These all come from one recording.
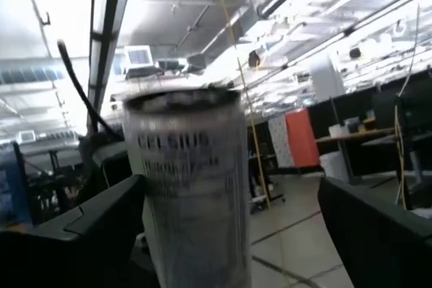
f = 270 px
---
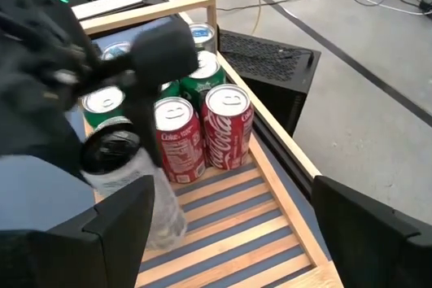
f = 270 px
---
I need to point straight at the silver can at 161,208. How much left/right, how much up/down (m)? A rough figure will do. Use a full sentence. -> The alignment correction needed for the silver can at 161,208 in the tool frame is 0.06m to the left and 0.09m down.
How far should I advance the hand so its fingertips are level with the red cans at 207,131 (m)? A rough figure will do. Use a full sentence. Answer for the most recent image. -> Moving straight along its axis, the tool tip reaches the level of the red cans at 207,131 after 0.23m.
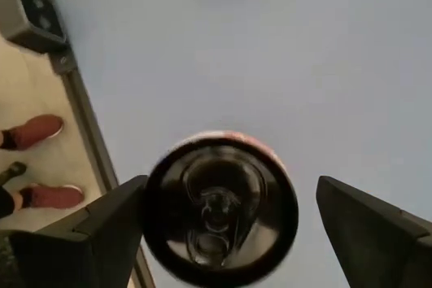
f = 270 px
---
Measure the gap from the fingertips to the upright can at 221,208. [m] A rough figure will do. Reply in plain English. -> Straight-line range from the fingertips to the upright can at 221,208: 0.02m.
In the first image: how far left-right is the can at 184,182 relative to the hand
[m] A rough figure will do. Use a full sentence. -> In the left-right direction, the can at 184,182 is displaced from the claw by 0.02m to the left.
